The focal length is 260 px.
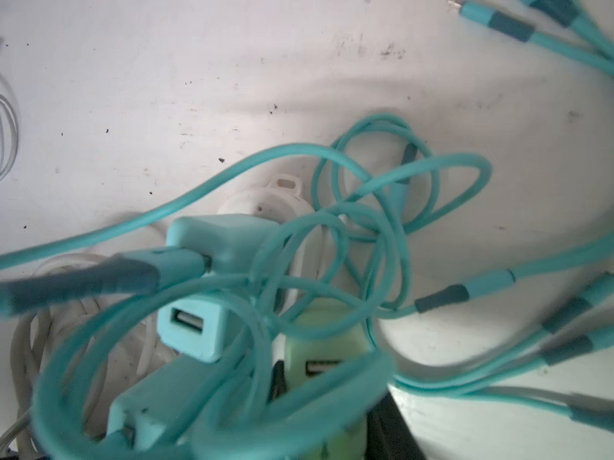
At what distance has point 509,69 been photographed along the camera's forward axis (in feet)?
0.359

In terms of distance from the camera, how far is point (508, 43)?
0.358 ft

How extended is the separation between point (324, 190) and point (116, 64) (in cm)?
17.6

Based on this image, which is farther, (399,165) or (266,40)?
(266,40)

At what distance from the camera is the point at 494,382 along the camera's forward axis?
11.6 cm

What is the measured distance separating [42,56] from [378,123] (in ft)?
0.886

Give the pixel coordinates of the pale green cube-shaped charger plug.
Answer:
[325, 350]

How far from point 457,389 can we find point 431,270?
0.054 m

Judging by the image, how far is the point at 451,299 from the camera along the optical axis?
0.120 meters

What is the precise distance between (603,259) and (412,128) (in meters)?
0.097

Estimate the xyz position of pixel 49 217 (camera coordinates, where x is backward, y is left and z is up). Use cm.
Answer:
(-22.1, 20.3, 0.9)

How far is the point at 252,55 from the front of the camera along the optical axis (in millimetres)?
154

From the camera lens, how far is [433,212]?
4.83 inches

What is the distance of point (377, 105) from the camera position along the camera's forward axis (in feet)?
0.427

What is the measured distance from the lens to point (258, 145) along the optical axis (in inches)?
6.09

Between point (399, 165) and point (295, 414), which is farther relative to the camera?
point (399, 165)

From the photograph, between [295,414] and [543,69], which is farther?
[543,69]

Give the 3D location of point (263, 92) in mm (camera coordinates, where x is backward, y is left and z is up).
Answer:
(-152, 25, 75)
